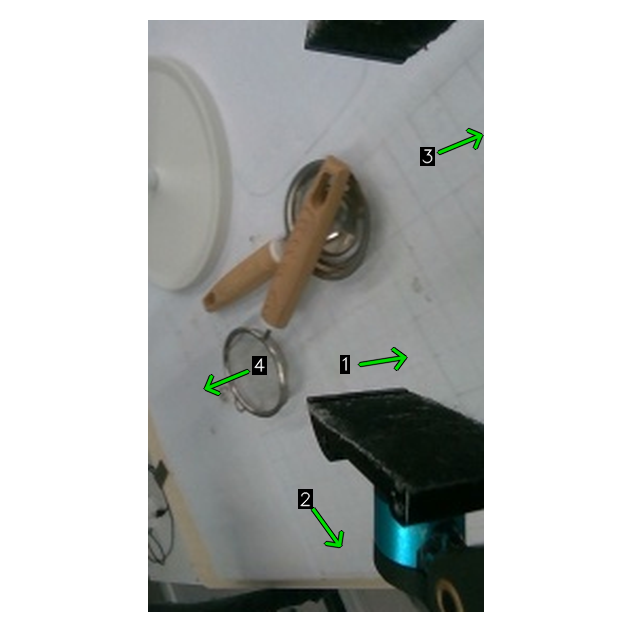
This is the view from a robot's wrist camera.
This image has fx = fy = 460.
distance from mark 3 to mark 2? 30.6 centimetres
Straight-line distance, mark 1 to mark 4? 24.1 centimetres
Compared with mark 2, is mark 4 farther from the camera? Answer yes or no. yes
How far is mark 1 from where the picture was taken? 27.6 centimetres
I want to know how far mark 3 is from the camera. 21.3 centimetres
